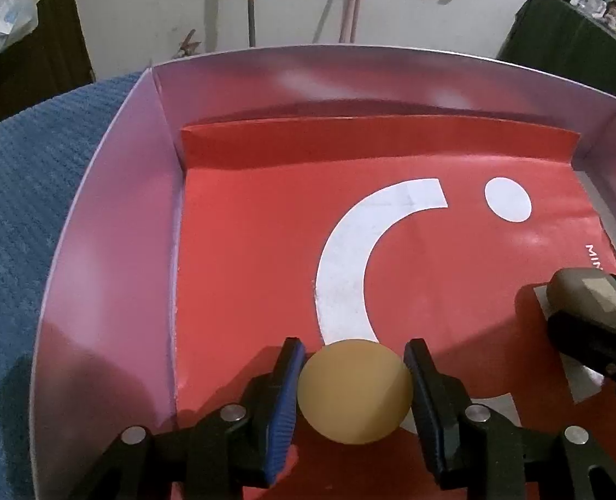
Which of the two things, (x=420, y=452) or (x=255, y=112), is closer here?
(x=420, y=452)

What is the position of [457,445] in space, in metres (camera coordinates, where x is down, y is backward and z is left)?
(0.047, -0.065, -0.034)

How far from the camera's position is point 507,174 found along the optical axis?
18.2cm

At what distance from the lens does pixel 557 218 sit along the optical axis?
16.6 cm

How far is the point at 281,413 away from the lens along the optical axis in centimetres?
8.4

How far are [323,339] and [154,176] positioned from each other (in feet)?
0.330

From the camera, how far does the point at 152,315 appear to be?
119mm

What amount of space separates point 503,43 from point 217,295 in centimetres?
166.7

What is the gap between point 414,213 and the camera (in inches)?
6.56

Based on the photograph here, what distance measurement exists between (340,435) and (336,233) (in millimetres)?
92

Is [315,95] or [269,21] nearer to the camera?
[315,95]

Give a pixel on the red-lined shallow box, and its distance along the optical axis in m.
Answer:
(99, 219), 0.091 m

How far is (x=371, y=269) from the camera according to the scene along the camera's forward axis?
0.149 meters

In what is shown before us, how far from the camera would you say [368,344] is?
0.109 metres

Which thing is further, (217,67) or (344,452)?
(217,67)

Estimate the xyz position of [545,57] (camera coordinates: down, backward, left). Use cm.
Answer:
(-81.0, -95.0, -92.8)

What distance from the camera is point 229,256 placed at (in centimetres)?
15.0

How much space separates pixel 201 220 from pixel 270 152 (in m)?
0.050
